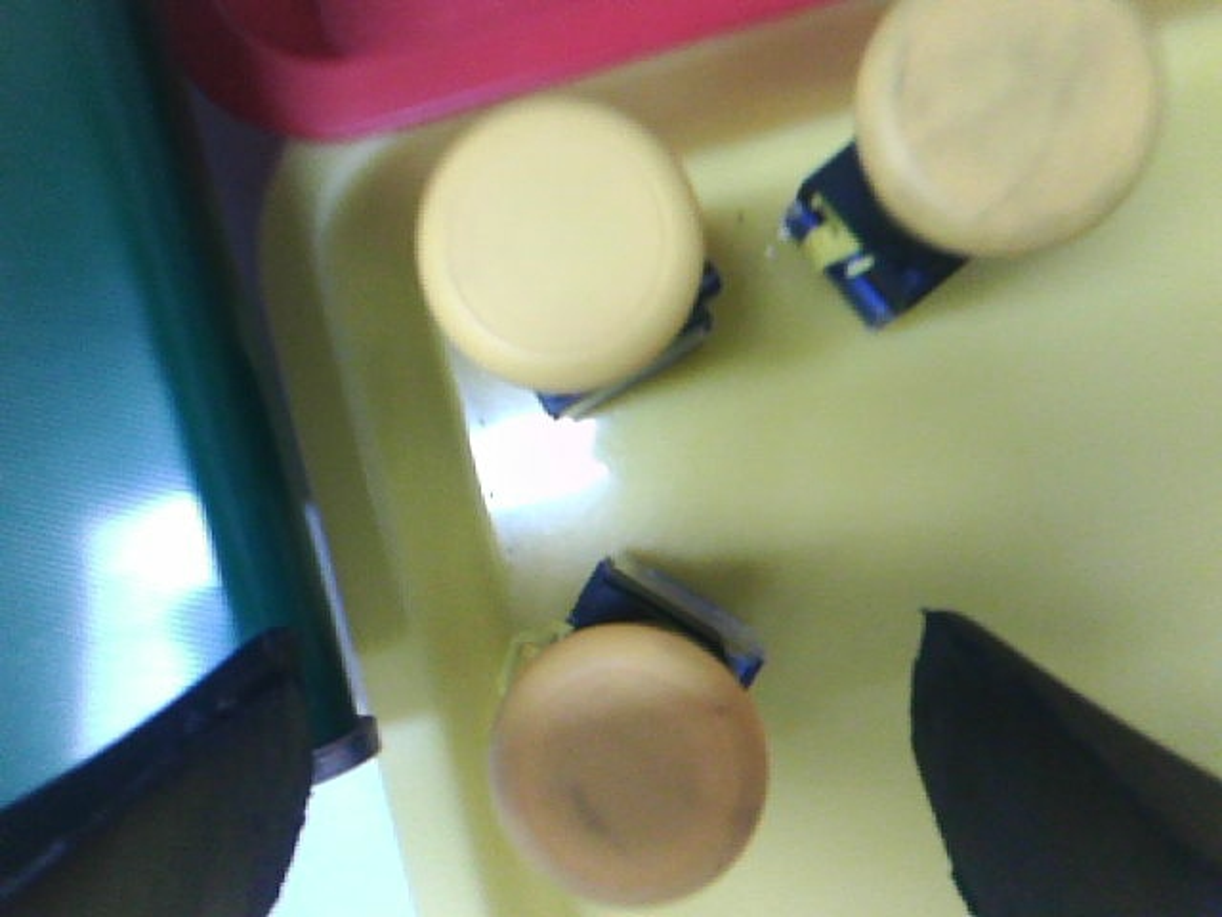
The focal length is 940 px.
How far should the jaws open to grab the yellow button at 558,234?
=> 3.9cm
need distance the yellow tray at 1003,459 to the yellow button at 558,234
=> 11.9cm
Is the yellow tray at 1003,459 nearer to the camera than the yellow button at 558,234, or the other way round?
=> the yellow button
